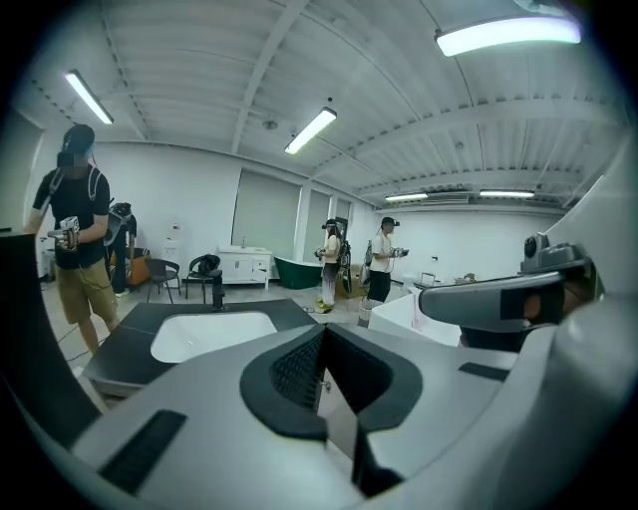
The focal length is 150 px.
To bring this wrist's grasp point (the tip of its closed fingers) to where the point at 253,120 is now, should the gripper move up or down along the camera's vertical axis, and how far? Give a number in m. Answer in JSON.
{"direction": "up", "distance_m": 2.088}

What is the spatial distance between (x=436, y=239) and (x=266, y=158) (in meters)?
5.081

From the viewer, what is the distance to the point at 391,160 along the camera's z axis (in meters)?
2.575

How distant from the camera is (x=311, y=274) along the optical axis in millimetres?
3364

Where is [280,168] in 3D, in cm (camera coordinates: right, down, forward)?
(-97.9, -200.9, 327.8)

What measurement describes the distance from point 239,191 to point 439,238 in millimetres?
5475

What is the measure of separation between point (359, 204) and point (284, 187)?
8.718 ft

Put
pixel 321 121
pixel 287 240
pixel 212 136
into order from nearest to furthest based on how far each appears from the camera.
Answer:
pixel 321 121, pixel 212 136, pixel 287 240

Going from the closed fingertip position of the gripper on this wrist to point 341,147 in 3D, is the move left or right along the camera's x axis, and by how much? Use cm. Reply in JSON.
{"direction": "right", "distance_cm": 36.6}

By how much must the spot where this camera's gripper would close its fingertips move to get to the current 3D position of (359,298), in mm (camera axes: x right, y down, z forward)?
(819, 955, 3033)

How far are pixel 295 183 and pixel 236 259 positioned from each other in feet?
7.689

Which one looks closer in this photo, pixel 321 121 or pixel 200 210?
pixel 321 121

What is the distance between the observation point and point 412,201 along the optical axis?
4372mm

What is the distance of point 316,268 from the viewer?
3.387 metres

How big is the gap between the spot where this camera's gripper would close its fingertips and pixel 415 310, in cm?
164.4

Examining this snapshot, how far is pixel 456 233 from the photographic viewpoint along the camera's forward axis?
3459 mm

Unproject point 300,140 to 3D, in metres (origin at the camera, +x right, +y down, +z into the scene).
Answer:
(-0.303, -1.622, 1.884)

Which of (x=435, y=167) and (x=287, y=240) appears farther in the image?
(x=287, y=240)

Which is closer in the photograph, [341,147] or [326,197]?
[341,147]

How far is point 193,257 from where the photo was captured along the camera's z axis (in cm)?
239.8

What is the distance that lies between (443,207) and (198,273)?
5766mm

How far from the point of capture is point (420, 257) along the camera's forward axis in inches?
170.52

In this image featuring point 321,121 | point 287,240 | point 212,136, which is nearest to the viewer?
point 321,121

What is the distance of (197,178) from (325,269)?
2.985 m

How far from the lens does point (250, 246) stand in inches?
125.79

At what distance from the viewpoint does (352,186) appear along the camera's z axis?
4.390 m

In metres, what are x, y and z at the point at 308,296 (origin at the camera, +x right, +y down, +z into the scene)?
(-0.256, 0.882, 2.916)
